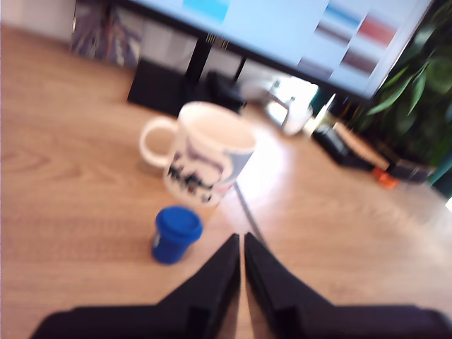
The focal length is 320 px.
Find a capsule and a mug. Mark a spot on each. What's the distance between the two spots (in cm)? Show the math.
Capsule: pixel (174, 234), depth ≈ 23.6 cm
Mug: pixel (206, 151), depth ≈ 28.8 cm
Offset in the image plane ≈ 6.7 cm
Depth offset = 28.8 - 23.6 = 5.2 cm
Distance = sqrt(offset in the image plane^2 + depth offset^2) = sqrt(6.7^2 + 5.2^2) = 8.5 cm
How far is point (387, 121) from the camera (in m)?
0.59
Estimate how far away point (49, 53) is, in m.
0.47
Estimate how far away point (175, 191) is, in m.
0.33
